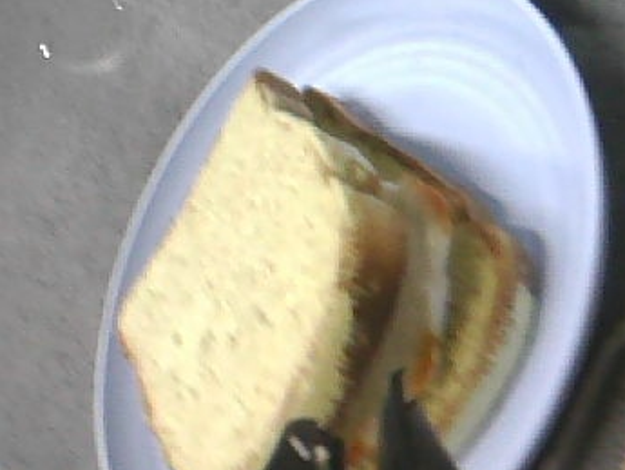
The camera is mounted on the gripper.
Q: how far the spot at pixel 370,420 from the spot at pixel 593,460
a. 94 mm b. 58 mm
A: b
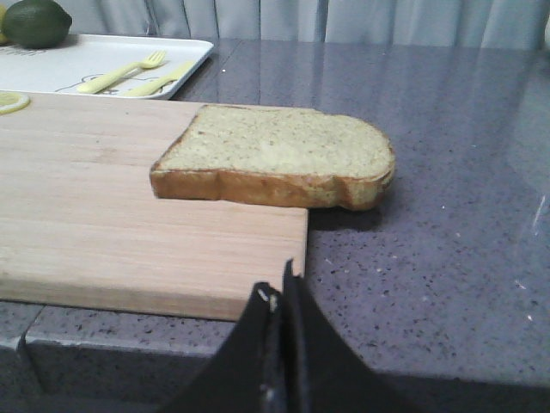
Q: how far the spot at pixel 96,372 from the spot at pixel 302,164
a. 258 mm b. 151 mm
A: b
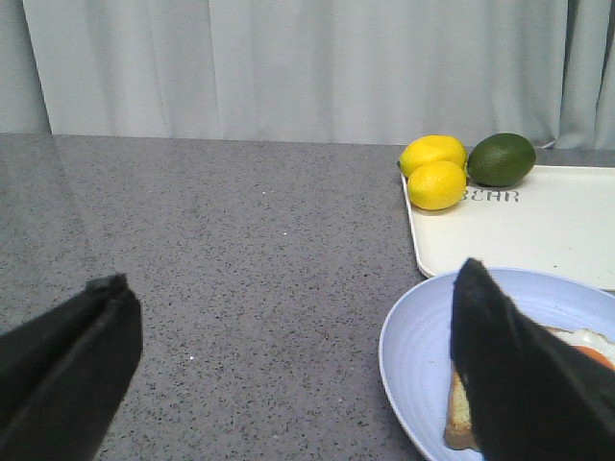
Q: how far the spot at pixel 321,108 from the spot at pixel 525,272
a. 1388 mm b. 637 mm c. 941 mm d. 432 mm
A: d
